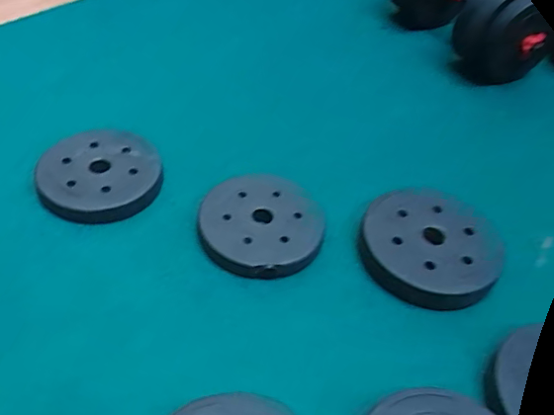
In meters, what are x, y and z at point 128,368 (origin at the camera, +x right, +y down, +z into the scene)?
(-0.168, 0.181, 0.619)

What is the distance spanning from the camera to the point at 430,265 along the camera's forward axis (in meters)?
0.733

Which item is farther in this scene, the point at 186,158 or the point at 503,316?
the point at 186,158

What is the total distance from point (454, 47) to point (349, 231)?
0.648 m

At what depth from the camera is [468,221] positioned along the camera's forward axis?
80.1 cm

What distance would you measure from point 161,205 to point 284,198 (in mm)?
175

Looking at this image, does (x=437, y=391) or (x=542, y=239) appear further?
(x=542, y=239)

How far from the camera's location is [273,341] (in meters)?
0.664

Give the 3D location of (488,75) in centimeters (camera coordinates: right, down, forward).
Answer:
(46.0, -28.8, 120.0)

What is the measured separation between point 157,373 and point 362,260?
306 millimetres

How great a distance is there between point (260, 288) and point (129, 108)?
0.983 metres

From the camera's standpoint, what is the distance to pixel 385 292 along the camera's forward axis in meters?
0.723

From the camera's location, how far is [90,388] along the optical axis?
0.600m

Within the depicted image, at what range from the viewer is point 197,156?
1.727 meters

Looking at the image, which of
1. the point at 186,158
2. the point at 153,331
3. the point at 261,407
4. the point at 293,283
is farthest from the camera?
the point at 186,158

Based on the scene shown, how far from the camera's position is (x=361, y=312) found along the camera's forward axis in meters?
0.694

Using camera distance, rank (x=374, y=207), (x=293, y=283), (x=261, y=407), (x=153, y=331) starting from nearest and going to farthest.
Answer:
(x=261, y=407)
(x=153, y=331)
(x=293, y=283)
(x=374, y=207)

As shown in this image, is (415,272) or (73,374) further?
(415,272)

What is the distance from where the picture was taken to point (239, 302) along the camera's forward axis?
69.2 cm

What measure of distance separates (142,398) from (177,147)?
3.829 feet

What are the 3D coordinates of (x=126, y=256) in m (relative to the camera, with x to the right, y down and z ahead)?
(-0.197, 0.064, 0.719)

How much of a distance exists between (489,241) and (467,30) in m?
0.584

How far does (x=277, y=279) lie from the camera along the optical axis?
71.9cm
